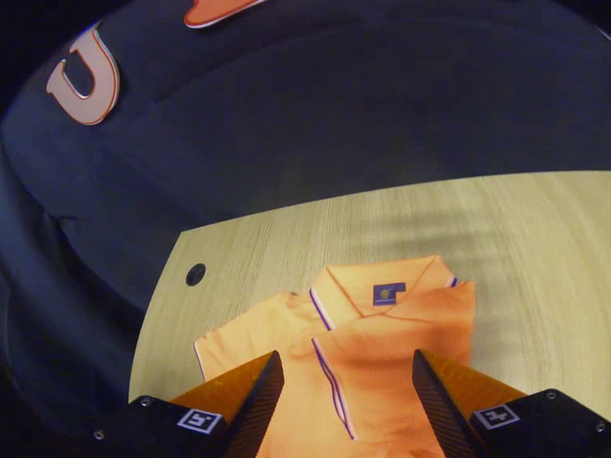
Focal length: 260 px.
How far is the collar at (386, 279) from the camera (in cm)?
32.2
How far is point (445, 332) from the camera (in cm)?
23.5
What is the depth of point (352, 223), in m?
0.391
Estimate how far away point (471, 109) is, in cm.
24.4
